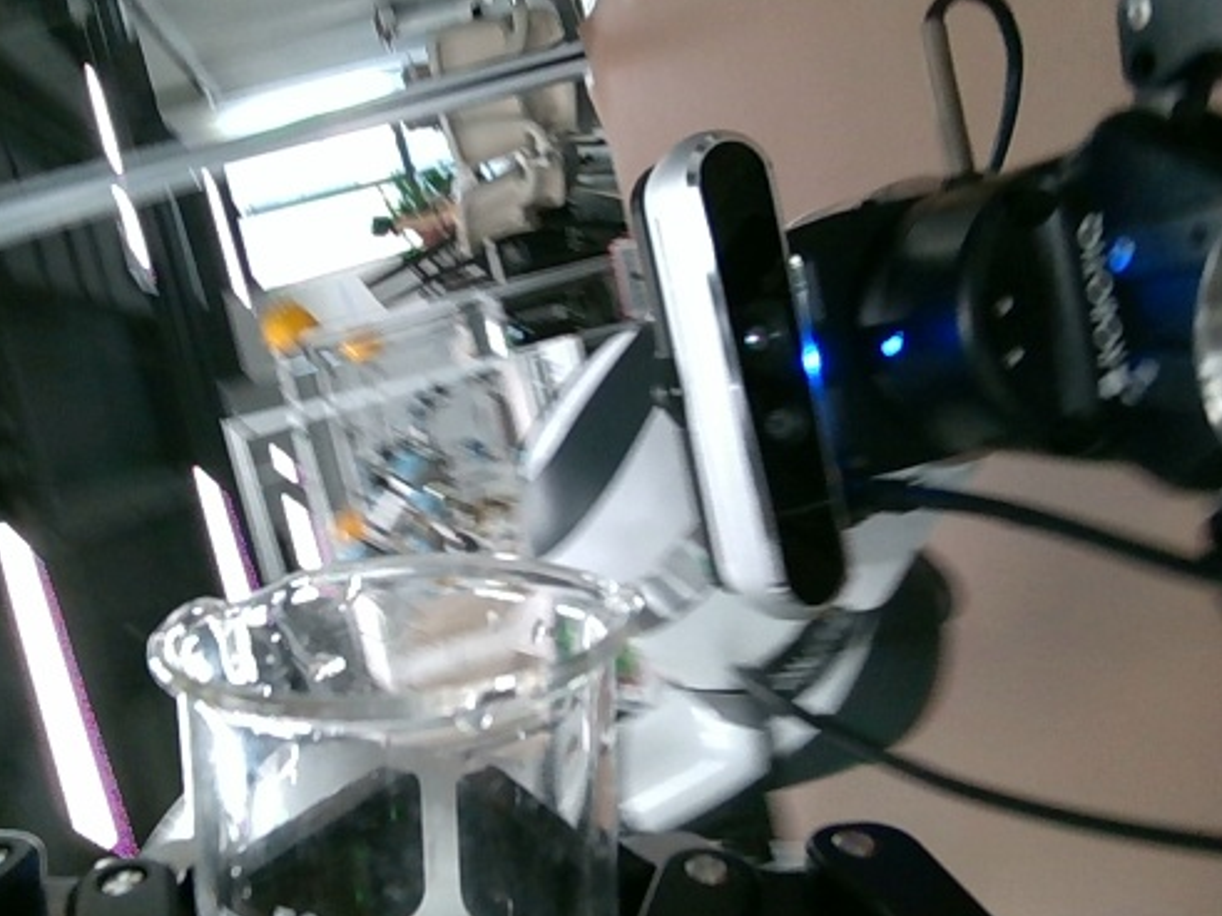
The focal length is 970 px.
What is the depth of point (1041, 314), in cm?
19.5
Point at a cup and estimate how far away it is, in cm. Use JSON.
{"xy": [396, 720], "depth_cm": 9.4}
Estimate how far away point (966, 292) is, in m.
0.199
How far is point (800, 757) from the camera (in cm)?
34.6
